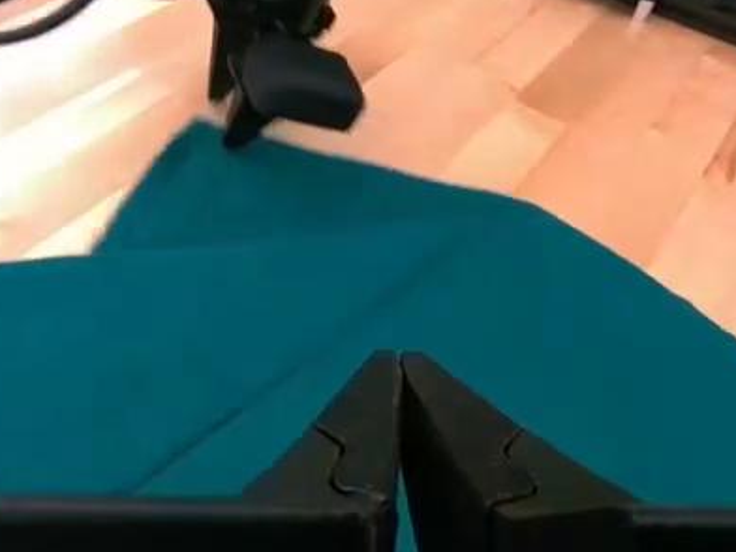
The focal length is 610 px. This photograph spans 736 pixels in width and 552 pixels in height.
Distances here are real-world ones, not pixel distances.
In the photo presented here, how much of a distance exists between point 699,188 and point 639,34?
190 millimetres

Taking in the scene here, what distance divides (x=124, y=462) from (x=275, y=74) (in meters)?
0.199

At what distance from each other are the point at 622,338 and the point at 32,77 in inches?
17.02

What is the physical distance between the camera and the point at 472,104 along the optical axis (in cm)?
45.6

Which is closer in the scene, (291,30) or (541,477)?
(541,477)

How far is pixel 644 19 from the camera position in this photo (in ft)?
1.821

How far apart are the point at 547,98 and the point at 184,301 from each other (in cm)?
31.4

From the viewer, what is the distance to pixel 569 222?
0.391 meters

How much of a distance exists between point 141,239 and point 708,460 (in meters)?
0.320

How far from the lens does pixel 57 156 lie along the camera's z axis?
1.251 feet

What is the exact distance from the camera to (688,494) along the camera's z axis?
29.0 cm

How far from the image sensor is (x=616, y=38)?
0.531 metres

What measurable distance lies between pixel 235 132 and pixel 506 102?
0.206 meters

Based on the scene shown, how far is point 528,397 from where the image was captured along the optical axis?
0.313 m

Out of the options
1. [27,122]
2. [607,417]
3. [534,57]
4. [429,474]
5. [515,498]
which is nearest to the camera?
[515,498]

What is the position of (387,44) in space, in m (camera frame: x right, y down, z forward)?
(0.015, -0.189, 0.494)

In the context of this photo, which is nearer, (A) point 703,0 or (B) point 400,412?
(B) point 400,412

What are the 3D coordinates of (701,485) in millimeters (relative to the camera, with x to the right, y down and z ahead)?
(157, 99, 294)

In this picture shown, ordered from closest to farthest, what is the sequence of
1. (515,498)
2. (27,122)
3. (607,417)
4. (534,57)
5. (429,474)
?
(515,498) → (429,474) → (607,417) → (27,122) → (534,57)

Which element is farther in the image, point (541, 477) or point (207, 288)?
point (207, 288)

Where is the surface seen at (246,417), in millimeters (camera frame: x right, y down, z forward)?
(-58, 68, 289)

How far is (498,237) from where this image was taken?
37.7 centimetres

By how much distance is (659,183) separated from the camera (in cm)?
42.2
